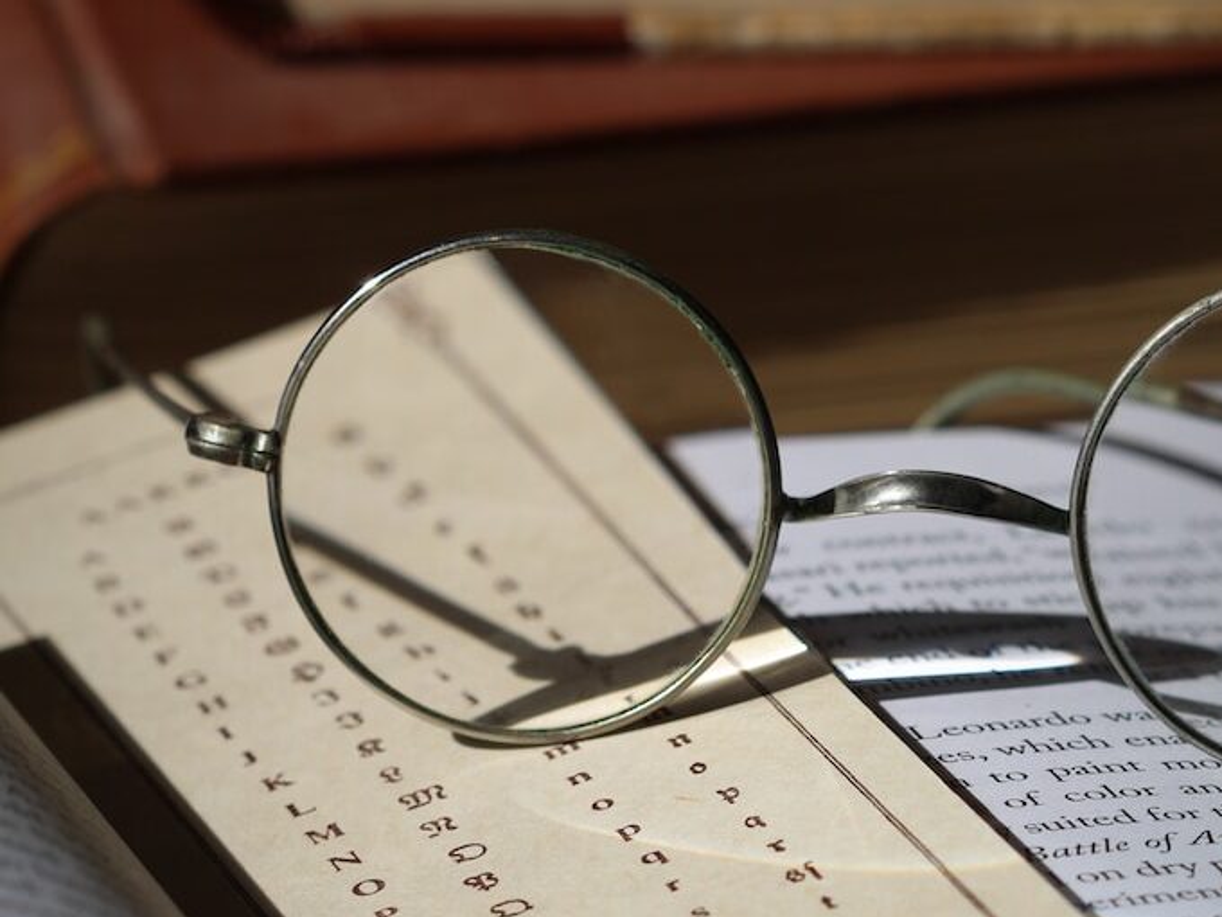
What would a ruler say the eyeglass nose bridge at pixel [926, 498] is, lengthwise? Roughly is fine. Reply in plain English.

22 millimeters, roughly.

Would you mind estimating how wide the eyeglass lens at pixel [504, 488] is? Roughly is fine. Reply in plain English.

Somewhere near 43 millimeters.

I'd like the distance from the camera to the eyeglass lens at pixel [504, 488]. Roughly is fine. Reply in plain English.

The depth is 248 millimeters.

Give the depth of the eyeglass nose bridge at pixel [926, 498] relative to the camera. Roughly is fine. Reply in plain English.

Depth: 217 millimeters.

